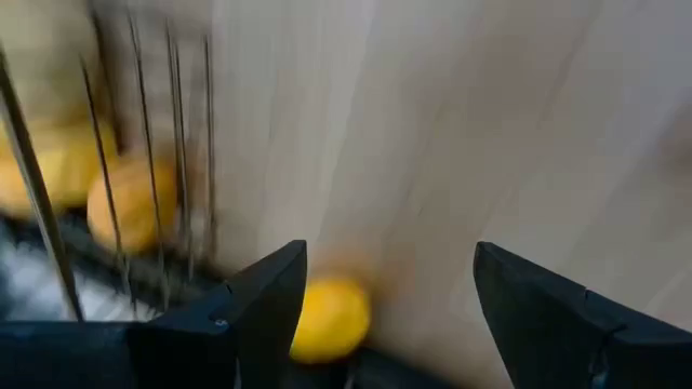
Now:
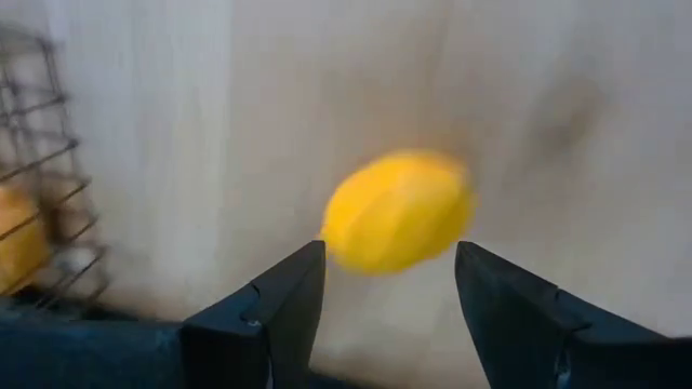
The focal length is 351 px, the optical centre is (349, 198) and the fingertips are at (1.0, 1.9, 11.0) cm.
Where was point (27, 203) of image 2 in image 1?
[164, 173]
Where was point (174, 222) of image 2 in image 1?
[285, 197]
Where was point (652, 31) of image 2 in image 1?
out of view
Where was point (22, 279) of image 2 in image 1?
[151, 240]
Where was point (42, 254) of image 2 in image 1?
[172, 215]
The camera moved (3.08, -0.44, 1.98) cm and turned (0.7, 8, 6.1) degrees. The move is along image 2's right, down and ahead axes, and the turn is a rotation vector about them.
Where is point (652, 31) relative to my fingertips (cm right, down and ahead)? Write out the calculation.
Match in image 1: out of view, so can't triangulate
Depth by eye ≈ 13.3 cm
Right of the camera = (x - centre x) × depth / focal length = (652 - 349) × 13.3 / 351 = 11.5 cm
Down from the camera = (y - centre y) × depth / focal length = (31 - 198) × 13.3 / 351 = -6.3 cm
Offset = (right, down, depth) - fingertips = (11.5, -6.3, 13.3) - (1.0, 1.9, 11.0) = (10.5, -8.2, 2.3) cm
Between the fingers? no
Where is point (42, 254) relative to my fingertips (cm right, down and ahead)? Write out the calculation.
Match in image 1: (172, 215)
Lens distortion: small
With the camera's turn undone = (172, 215) rotated by (-0.7, -8, -6.1) degrees = (109, 244)
Parallax in x = 109 - 42 = 67 px
Pixels from centre = 109 - 349 = -240 px
Depth = (focal length × move right - pixels from centre × move ahead) / parallax = (351 × 3.08 - (-240) × 1.98) / 67 = (1081.08 - (-475.2)) / 67 = 1556.28 / 67 = 23.2 cm
Right of the camera ≈ -20.5 cm
Down from the camera ≈ 3.8 cm
Offset = (right, down, depth) - fingertips = (-20.5, 3.8, 23.2) - (1.0, 1.9, 11.0) = (-21.5, 1.9, 12.2) cm
Between the fingers? no
